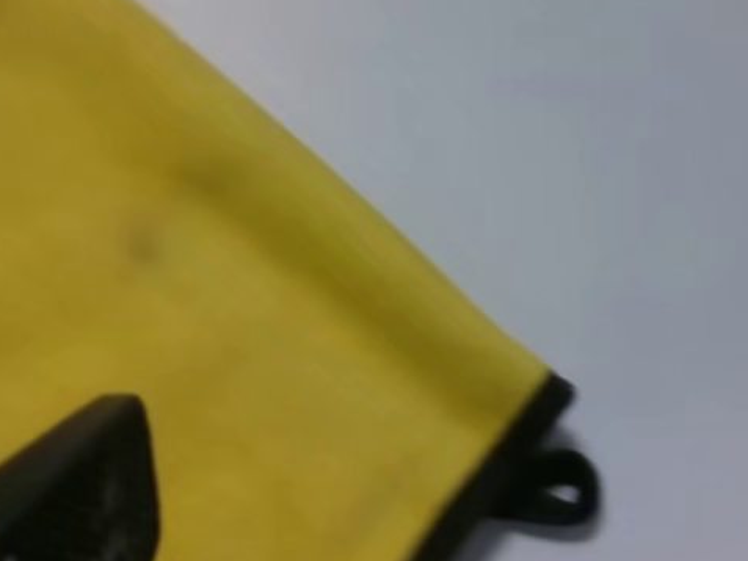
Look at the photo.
Q1. Distance the end effector must still advance to draw even with the towel at (218, 307)? (in cm) Round it.
A1. 12 centimetres

Q2. how far left-right is the towel at (218, 307) relative to the hand
(in cm) Round it.
A2. Left by 7 centimetres

